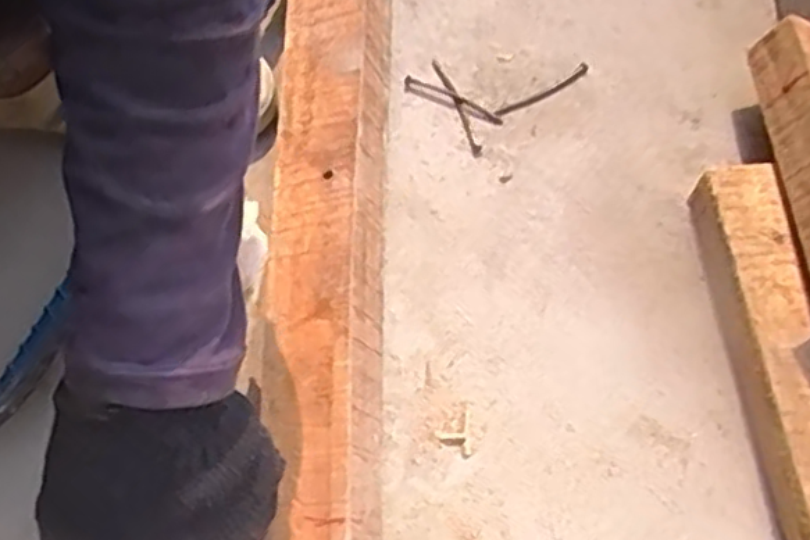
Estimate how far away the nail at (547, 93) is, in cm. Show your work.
Edges: (495, 119), (589, 68)
Physical size ≈ 7.3 cm
Size in pixels = √((589 − 495)² + (119 − 68)²) = 107 px
Focal length ≈ 840 px
Distance = focal length × physical size / size in pixels = 840 × 7.3 / 107 = 57.3 cm
